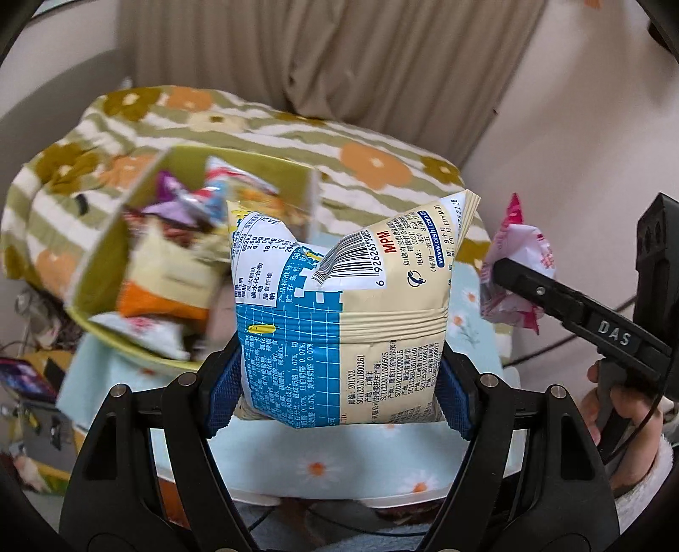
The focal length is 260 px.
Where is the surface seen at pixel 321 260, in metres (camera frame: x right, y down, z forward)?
(-0.006, -0.001, 0.092)

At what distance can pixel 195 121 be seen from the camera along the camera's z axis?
0.847 m

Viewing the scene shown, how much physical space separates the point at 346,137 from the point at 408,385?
107.5 centimetres

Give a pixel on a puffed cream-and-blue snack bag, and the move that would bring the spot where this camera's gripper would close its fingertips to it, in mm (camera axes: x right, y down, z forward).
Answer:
(340, 323), offset (1, -15, -49)

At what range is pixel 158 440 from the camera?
0.197 meters

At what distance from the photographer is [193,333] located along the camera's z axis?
0.228 meters

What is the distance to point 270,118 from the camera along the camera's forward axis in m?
1.011

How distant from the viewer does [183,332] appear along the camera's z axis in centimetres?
22.1

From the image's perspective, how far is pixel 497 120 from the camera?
3.313ft

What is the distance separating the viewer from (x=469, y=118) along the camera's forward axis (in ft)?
3.619

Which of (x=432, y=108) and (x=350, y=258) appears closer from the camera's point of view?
(x=350, y=258)

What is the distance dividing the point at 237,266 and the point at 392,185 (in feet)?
2.970

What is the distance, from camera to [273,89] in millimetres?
990

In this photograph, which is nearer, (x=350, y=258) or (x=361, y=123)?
(x=350, y=258)

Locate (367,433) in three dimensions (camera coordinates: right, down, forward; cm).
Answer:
(3.6, 21.8, 28.0)

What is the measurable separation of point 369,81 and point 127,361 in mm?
1326

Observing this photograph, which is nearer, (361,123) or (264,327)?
(264,327)

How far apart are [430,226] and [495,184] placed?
1.220 meters
